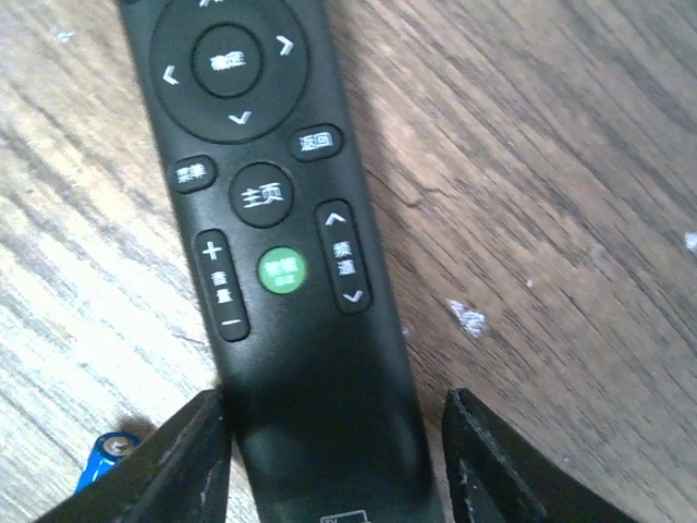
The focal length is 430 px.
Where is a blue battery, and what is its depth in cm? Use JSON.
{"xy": [112, 447], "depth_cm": 9.5}
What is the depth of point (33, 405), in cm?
10.1
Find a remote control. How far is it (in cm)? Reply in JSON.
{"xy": [241, 81], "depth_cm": 7.8}
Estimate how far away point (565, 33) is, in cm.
9.0
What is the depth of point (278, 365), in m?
0.082
